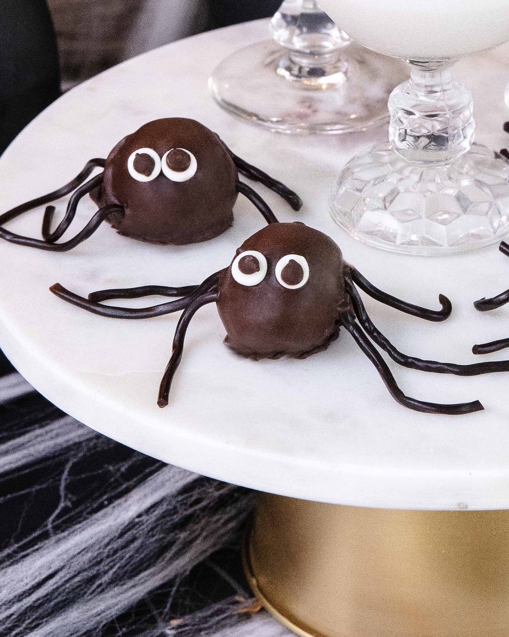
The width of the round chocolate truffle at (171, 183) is 0.04 meters.
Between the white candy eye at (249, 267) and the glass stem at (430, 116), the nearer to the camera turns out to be the white candy eye.
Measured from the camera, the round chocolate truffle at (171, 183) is 0.37 meters away.
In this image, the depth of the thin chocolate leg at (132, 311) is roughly 0.36 meters.
